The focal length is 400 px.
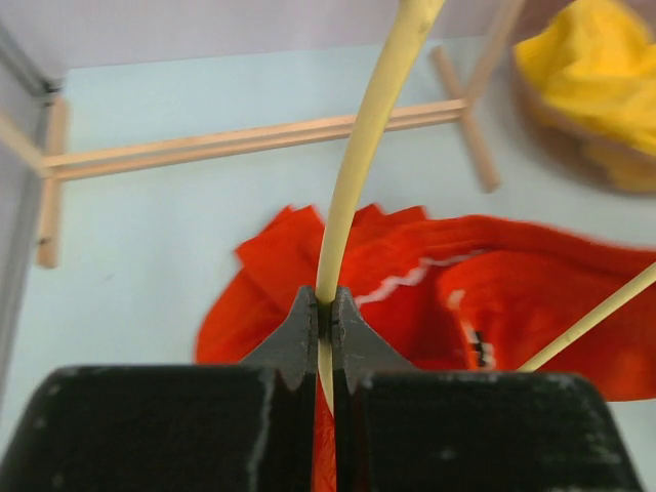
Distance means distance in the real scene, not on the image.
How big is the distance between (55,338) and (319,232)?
34.0 centimetres

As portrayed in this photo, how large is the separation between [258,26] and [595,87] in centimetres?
48.1

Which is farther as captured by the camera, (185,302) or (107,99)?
(107,99)

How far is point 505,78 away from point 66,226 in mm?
680

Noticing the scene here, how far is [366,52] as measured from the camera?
0.672 meters

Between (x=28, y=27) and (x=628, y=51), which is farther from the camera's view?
(x=28, y=27)

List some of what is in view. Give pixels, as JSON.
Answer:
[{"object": "shorts", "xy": [441, 297]}]

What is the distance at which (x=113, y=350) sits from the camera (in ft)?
1.534

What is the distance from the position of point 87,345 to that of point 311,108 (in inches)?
17.60

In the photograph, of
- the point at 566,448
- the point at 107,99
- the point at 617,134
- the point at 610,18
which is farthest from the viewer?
the point at 107,99

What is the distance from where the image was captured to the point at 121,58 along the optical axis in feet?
2.112

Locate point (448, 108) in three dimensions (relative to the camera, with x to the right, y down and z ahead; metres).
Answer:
(0.172, -0.208, 0.588)

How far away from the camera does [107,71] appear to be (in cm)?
64.5

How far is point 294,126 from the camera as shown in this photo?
57.2 centimetres

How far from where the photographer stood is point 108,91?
2.059 feet

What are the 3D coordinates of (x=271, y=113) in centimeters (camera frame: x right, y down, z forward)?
(-9.3, -20.9, 61.5)

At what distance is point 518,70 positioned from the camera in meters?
0.578

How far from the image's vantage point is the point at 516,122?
24.13 inches
